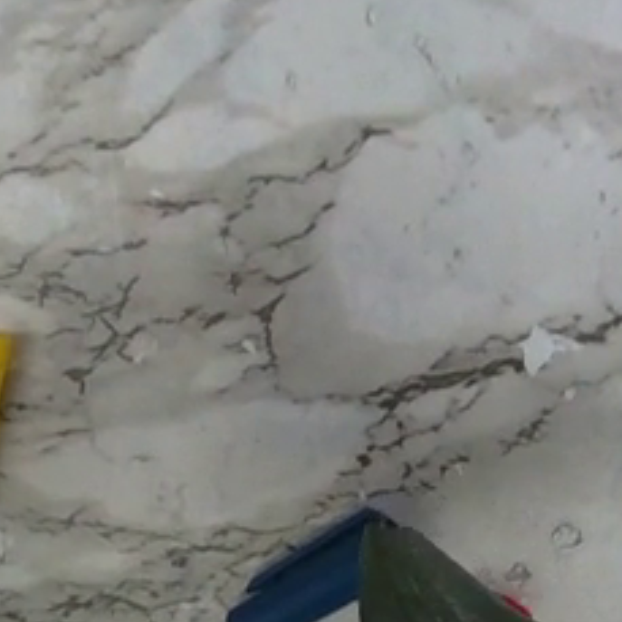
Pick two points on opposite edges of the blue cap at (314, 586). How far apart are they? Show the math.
Actual span ≈ 1.5 cm
Edge pixels: (292, 550), (330, 612)
Span in pixels = √((330 - 292)² + (612 - 550)²) = 73 px
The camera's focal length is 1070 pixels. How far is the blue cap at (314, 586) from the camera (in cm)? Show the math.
Distance = focal length × actual span / span in pixels = 1070 × 1.5 / 73 = 22.0 cm
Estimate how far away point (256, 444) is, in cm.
21.7
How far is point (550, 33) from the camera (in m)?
0.191
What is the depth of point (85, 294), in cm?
21.8
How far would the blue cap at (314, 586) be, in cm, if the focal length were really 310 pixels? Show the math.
Distance = focal length × actual span / span in pixels = 310 × 1.5 / 73 = 6.4 cm
